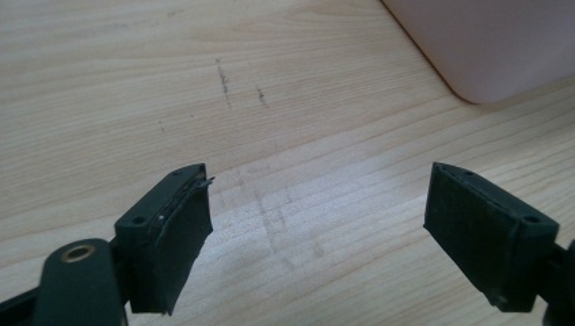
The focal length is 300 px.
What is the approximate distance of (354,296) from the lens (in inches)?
5.67

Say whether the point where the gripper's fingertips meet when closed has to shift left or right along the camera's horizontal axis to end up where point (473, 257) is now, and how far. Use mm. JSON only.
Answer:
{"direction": "right", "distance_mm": 40}

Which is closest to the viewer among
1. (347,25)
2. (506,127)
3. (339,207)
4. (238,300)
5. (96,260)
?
(96,260)

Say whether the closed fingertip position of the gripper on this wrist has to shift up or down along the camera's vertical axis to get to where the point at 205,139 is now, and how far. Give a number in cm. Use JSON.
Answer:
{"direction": "up", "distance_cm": 2.2}

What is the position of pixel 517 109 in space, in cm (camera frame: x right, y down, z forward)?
(15.5, -3.6, 19.7)

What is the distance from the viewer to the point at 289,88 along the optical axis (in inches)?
7.62

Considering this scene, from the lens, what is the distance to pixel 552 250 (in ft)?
0.21

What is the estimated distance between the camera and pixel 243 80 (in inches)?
7.65

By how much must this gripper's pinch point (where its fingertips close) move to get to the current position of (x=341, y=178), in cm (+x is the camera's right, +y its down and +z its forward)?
(2.1, 0.1, 5.6)

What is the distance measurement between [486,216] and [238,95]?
0.15 metres

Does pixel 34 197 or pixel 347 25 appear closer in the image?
pixel 34 197

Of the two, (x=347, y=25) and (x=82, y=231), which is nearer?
(x=82, y=231)

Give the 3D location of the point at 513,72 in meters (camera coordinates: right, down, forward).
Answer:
(0.127, -0.051, 0.164)

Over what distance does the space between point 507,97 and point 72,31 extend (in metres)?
0.30

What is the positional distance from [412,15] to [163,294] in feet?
0.73

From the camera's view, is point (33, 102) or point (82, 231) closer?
point (82, 231)

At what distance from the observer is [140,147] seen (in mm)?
171

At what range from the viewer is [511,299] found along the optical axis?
69mm

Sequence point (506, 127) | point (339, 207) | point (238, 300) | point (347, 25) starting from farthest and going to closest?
point (347, 25)
point (506, 127)
point (339, 207)
point (238, 300)

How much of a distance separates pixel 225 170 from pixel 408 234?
107 mm

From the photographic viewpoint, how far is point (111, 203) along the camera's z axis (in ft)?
0.52

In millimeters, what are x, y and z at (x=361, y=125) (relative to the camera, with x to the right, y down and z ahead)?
(46, -24, 185)

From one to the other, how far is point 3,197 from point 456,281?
9.47 inches

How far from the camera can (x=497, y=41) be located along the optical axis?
0.16 metres

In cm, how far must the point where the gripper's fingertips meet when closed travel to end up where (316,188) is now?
5.3

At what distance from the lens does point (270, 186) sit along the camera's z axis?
165mm

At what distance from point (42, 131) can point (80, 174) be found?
0.04 m
